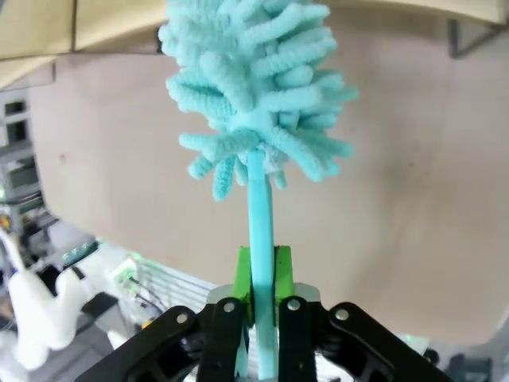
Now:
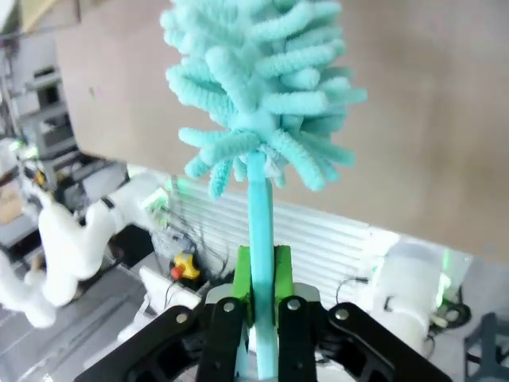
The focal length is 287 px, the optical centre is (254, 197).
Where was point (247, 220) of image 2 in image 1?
hidden
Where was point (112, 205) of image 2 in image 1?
[83, 276]
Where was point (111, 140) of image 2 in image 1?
[82, 213]
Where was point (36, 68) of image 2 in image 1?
[7, 101]
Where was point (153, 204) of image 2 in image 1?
[121, 274]
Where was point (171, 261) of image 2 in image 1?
[138, 325]
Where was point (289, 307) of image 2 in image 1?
on the gripper
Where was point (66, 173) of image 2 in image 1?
[32, 217]
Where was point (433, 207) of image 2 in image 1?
[399, 310]
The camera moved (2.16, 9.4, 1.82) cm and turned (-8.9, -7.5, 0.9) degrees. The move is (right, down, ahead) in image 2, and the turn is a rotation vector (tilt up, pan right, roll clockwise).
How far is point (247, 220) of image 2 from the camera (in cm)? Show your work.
Same point in image 1: hidden, so can't triangulate
Estimated depth ≈ 75.4 cm
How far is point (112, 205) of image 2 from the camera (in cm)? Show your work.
Same point in image 1: (83, 276)
Lens distortion: too large to triangulate
Estimated depth ≈ 77.8 cm
